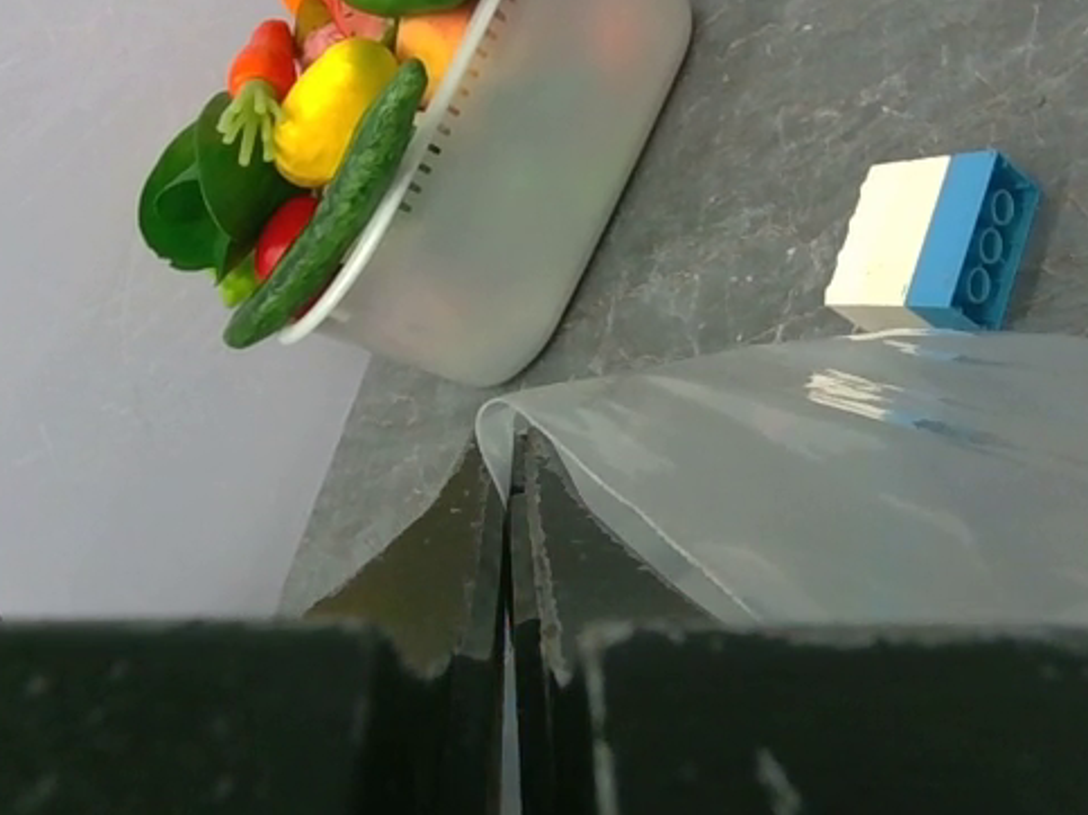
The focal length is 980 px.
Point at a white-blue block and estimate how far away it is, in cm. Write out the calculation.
Pixel: (944, 208)
Opposite edges: (909, 326), (960, 154)
Size in pixels = √((960 - 909)² + (326 - 154)²) = 179 px
True size ≈ 6.8 cm
Depth = focal length × true size / size in pixels = 980 × 6.8 / 179 = 37.2 cm
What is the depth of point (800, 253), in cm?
46.2
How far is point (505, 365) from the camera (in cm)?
60.3
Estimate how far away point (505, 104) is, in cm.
53.7
